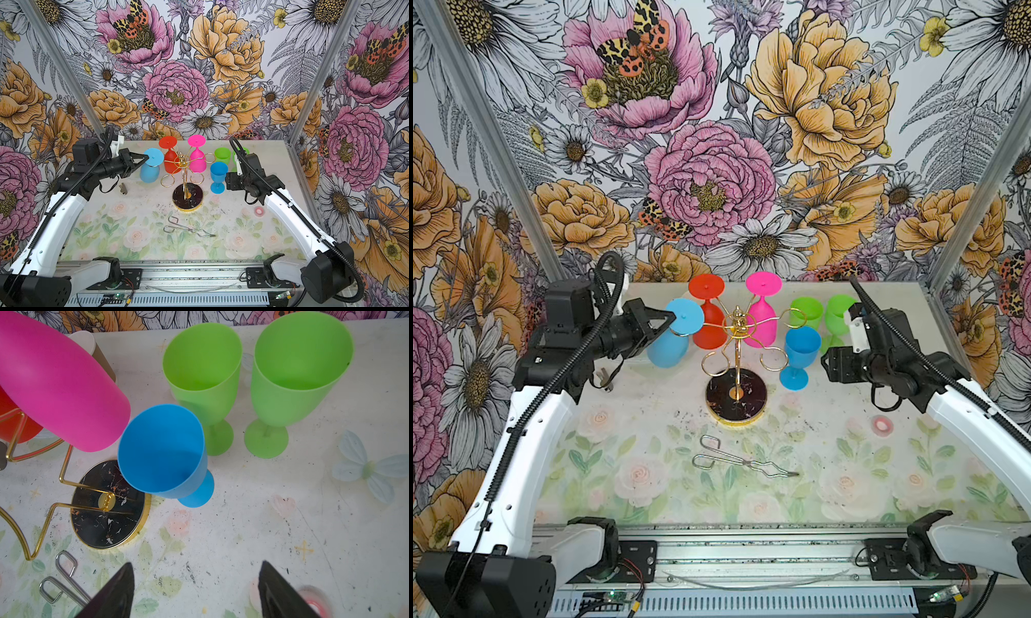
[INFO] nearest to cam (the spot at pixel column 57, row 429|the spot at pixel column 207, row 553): The spot at pixel column 57, row 429.
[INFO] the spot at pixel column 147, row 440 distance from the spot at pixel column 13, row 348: 11.2 cm.
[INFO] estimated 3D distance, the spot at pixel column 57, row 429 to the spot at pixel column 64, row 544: 27.4 cm.
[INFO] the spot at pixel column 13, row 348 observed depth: 11.3 cm.
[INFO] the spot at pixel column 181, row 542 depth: 28.6 cm.
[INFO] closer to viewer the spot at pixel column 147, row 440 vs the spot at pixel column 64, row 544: The spot at pixel column 147, row 440.
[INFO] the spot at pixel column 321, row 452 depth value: 29.9 cm.
